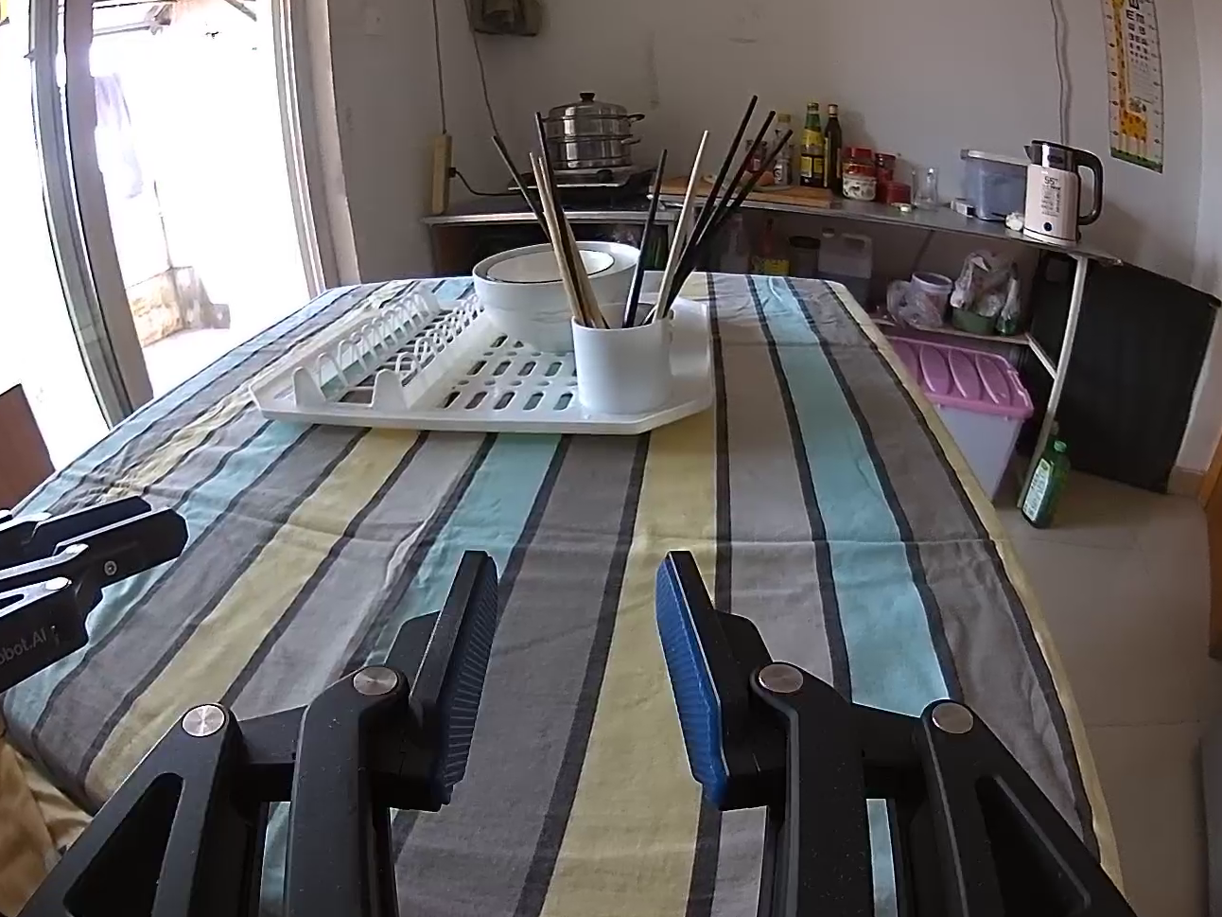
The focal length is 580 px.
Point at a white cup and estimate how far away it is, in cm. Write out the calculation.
Location: (620, 362)
Edges: (575, 360), (670, 360)
Size in pixels = 670 - 575 = 95 px
Real size: about 6.4 cm
Depth = focal length * real size / size in pixels = 580 * 6.4 / 95 = 39.1 cm
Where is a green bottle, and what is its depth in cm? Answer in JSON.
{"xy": [1040, 495], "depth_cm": 114.8}
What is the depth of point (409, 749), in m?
0.07
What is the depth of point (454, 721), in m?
0.08
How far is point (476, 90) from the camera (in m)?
1.62
